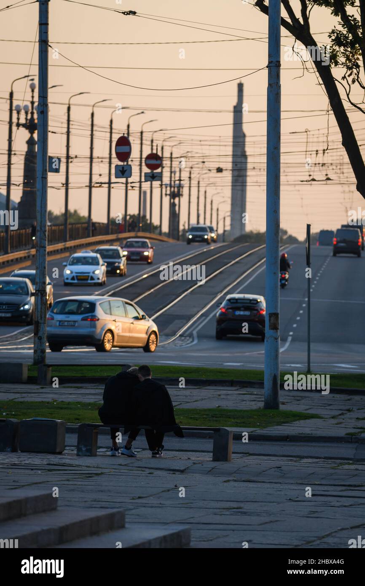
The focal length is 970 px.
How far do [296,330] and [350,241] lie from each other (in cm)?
3479

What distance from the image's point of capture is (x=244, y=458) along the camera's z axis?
1243 centimetres

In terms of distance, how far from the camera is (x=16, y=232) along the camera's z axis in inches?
2603

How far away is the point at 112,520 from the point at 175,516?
119cm

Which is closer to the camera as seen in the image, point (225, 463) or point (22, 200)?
point (225, 463)

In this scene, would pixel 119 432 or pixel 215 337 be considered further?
pixel 215 337

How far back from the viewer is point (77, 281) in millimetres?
50781

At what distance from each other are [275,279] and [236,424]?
305 centimetres

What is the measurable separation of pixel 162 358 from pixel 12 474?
1712 cm

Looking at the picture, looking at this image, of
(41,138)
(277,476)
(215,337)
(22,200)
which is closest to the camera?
(277,476)

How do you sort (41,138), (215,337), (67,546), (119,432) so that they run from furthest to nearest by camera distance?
(215,337) → (41,138) → (119,432) → (67,546)

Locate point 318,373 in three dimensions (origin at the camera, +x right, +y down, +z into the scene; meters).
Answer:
(3.13, 1.86, 22.48)

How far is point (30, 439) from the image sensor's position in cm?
1193

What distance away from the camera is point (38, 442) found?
11.9 meters

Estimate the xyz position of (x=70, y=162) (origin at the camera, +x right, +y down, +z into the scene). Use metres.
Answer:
(-7.76, -9.01, 67.25)

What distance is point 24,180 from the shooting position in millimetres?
64812

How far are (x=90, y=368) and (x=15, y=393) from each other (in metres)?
4.16

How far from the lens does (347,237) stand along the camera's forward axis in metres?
72.4

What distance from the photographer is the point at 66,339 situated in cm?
2809

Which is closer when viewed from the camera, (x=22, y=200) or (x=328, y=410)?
(x=328, y=410)

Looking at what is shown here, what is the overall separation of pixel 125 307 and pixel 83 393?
10.6 m

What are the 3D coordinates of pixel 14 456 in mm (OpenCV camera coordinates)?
(-1954, 1905, 11359)

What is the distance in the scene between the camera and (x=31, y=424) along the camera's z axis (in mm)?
11922
